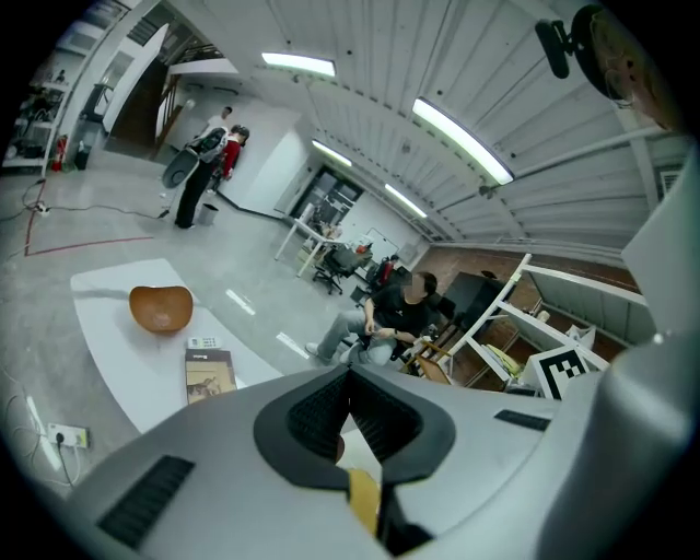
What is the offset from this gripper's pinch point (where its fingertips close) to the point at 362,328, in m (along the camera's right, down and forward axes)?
(0.098, 0.349, 1.223)

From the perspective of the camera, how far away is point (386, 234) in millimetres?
4536

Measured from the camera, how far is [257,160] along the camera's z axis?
9.816 ft

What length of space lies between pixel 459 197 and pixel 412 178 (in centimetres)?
109.7

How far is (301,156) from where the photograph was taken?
3.80m

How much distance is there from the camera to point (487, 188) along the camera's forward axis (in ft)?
4.70

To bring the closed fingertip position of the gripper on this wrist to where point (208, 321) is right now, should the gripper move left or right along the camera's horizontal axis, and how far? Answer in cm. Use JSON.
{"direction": "left", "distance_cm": 58.6}

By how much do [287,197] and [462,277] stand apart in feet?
15.87

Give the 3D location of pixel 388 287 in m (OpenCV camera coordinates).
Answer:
(0.362, 0.066, 1.509)

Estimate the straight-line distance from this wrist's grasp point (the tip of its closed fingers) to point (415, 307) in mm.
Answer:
1375

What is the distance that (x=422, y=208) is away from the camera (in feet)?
11.88

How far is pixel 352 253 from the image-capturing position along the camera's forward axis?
9.545 feet

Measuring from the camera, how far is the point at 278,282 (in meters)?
2.15

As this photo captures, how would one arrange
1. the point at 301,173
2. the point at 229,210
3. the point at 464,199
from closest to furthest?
the point at 464,199, the point at 229,210, the point at 301,173

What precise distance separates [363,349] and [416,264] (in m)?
3.65

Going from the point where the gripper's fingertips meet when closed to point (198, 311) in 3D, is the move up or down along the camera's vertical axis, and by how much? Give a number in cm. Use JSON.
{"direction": "down", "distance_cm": 7.7}

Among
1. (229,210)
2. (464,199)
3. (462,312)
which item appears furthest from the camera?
(229,210)

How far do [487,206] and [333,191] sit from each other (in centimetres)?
390.8

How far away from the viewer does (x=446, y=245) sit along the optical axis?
376.8cm

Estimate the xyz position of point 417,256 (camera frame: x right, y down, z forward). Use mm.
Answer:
(1894, -663, 4433)

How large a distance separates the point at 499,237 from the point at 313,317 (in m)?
3.51

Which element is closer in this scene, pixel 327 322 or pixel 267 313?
pixel 267 313

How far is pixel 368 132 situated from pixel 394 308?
319.2cm

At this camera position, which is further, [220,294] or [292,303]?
[292,303]

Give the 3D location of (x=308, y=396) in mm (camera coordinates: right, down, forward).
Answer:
(-19, 55, 67)

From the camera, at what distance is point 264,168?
10.251 feet

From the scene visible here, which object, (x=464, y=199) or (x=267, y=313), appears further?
(x=464, y=199)
